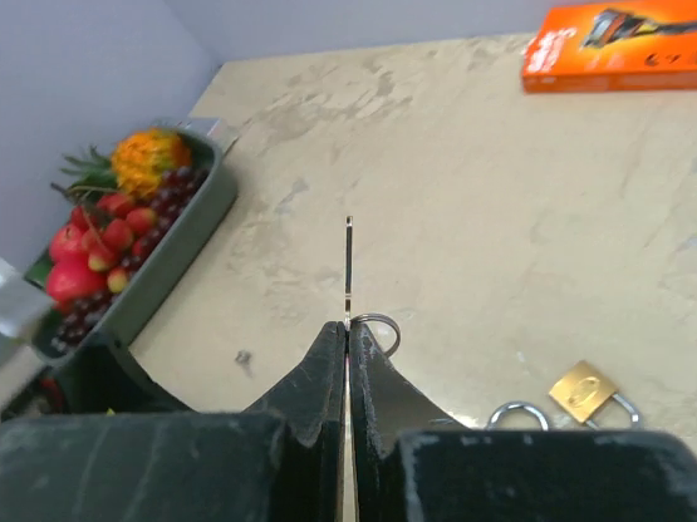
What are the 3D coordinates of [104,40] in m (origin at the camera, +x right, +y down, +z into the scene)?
(-0.383, -0.347, 0.782)

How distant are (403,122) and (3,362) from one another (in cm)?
47.9

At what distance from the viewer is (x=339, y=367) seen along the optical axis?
104mm

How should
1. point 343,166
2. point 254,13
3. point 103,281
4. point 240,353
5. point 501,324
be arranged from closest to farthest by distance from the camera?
point 501,324
point 240,353
point 343,166
point 103,281
point 254,13

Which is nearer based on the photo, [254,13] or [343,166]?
[343,166]

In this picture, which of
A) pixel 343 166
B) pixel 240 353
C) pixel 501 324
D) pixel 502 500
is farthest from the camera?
pixel 343 166

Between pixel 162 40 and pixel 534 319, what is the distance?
30.77 inches

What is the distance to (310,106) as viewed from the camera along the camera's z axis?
0.71 meters

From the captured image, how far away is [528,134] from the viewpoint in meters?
0.50

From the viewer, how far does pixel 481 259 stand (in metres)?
0.45

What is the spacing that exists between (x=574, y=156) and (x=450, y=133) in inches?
5.53

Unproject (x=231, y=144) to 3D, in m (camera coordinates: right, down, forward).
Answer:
(-0.177, -0.176, 0.754)

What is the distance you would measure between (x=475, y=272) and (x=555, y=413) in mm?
140

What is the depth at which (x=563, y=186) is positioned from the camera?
44.9 cm

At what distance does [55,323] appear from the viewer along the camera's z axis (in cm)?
69.6

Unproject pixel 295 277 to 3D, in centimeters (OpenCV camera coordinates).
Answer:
(-5.8, 1.9, 55.0)

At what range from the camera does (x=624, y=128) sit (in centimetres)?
44.8

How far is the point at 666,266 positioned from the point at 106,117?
31.54 inches

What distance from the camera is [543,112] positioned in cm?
50.3

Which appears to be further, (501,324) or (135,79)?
(135,79)

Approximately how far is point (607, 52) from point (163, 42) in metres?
0.70

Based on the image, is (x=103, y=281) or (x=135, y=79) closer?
(x=103, y=281)

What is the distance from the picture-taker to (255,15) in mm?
773
